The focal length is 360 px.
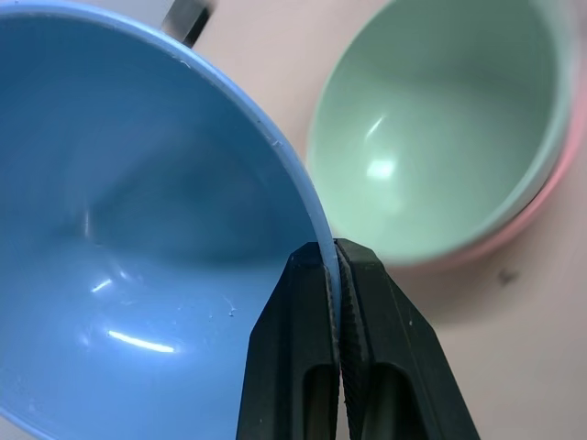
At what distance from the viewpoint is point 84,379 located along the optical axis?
0.135m

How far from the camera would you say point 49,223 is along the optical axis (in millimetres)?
133

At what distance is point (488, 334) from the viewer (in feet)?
0.608

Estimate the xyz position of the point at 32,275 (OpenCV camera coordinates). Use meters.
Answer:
(-0.099, 0.020, 0.136)

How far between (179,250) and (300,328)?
0.275 feet

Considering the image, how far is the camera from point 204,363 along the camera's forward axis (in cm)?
12.9

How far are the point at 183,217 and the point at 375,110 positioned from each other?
0.152 m

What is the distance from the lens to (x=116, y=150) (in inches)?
4.65

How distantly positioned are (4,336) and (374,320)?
5.53 inches

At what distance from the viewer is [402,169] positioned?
0.226 meters

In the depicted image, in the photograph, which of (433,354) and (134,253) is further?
(134,253)

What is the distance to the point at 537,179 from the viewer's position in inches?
5.79

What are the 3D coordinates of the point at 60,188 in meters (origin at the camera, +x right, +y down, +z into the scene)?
(-0.083, -0.012, 0.128)

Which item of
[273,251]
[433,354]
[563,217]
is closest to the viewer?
[433,354]

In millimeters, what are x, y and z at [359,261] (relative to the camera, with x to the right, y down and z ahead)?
(14, 8, 76)

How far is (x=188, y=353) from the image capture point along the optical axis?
0.437 feet

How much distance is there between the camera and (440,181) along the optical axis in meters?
0.208

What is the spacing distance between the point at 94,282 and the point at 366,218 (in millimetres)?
147

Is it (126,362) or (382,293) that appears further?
(126,362)

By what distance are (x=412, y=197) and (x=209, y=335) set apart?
145 mm

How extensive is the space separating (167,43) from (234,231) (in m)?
0.068

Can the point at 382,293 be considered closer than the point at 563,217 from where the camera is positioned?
Yes

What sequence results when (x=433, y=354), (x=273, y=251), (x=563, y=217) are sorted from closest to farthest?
(x=433, y=354)
(x=273, y=251)
(x=563, y=217)
